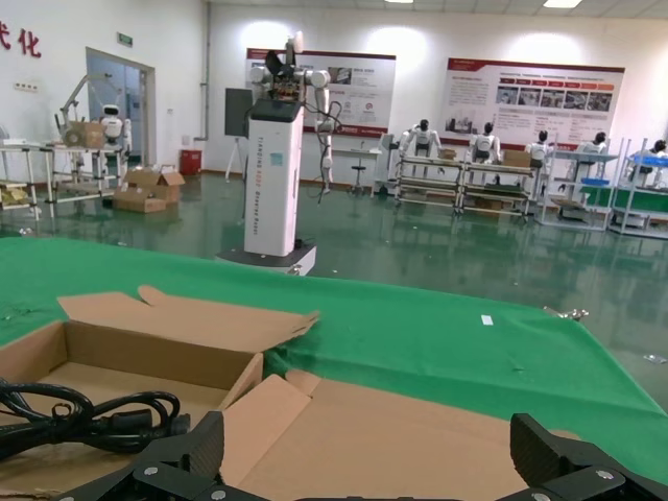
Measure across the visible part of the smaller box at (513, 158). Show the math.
Real size: about 36.2 cm
Endpoints: (504, 157), (531, 160)
Size in the image = sqrt((531 - 504)^2 + (160 - 157)^2) = 27 px
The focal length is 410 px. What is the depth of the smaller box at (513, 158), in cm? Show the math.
Distance from the camera = focal length * real size / size in the image = 410 * 36.2 / 27 = 549.7 cm
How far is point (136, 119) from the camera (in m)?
6.011
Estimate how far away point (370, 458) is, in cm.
36.2
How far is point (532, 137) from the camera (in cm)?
607.4
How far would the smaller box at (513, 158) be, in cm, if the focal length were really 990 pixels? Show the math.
Distance from the camera = focal length * real size / size in the image = 990 * 36.2 / 27 = 1327.3 cm
